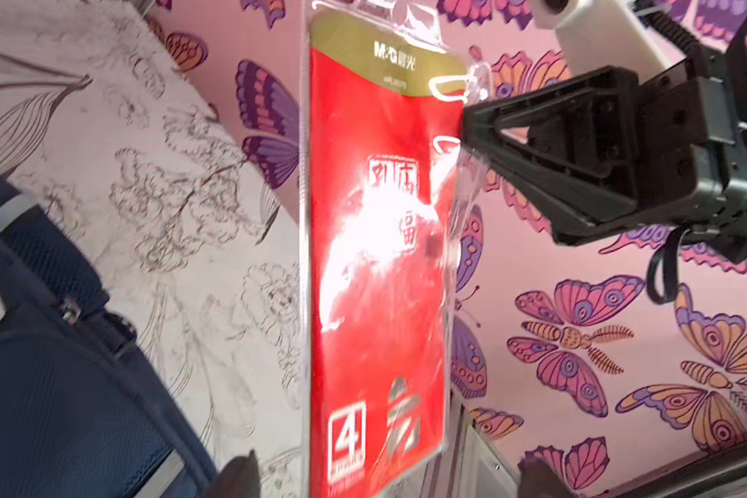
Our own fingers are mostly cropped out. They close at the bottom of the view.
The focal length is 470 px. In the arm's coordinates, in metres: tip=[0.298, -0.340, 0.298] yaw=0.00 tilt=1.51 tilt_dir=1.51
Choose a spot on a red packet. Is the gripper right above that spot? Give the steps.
Red packet: pixel (375, 279)
Where the gripper would land: below the picture
Gap right in the picture ≈ 0.011 m
Gap up in the picture ≈ 0.086 m
Picture right, in the arm's axes = (cos(yaw), sin(yaw)) = (cos(0.00), sin(0.00)) = (1.000, 0.000)
Picture up, in the arm's axes = (-sin(yaw), cos(yaw)) = (0.000, 1.000)
Move = gap right × picture right + gap up × picture up = 0.011 × (1.000, 0.000) + 0.086 × (0.000, 1.000) = (0.011, 0.086) m
New position = tip + move = (0.298, -0.340) + (0.011, 0.086) = (0.309, -0.254) m
Length of the move = √(0.011² + 0.086²) = 0.087 m
Lined up (within 0.02 m)? 0.087 ≥ 0.02, so no
